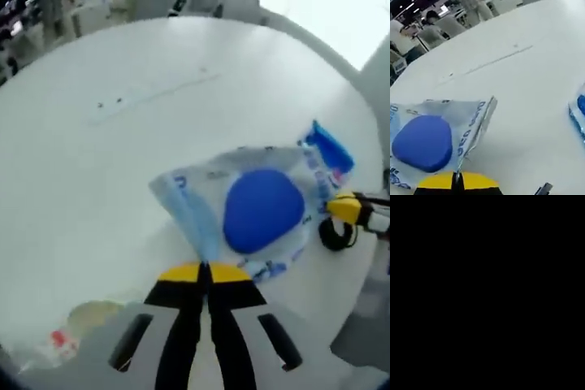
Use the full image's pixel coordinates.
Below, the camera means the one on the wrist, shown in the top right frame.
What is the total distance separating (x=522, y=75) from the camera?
10.86 inches

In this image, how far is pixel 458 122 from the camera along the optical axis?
0.570ft

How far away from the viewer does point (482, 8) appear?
7.606 feet

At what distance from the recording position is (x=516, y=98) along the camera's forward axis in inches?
9.39

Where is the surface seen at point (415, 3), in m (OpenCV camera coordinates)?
(-1.375, -2.021, 2.482)

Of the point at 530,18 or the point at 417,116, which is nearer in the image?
the point at 417,116

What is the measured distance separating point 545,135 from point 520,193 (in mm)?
72

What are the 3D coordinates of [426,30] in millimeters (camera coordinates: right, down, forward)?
(-1004, -1187, 2311)

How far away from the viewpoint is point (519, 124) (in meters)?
0.198

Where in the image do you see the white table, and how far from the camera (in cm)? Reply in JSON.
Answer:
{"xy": [569, 59], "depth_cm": 24.9}

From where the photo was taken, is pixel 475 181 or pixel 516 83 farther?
pixel 516 83

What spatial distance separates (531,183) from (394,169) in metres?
0.169

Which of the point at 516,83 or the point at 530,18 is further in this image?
the point at 530,18

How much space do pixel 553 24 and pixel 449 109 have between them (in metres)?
0.403

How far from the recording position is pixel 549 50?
302 millimetres

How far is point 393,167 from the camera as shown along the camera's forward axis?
0.160 meters

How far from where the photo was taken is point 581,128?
145mm

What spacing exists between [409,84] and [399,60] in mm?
2458
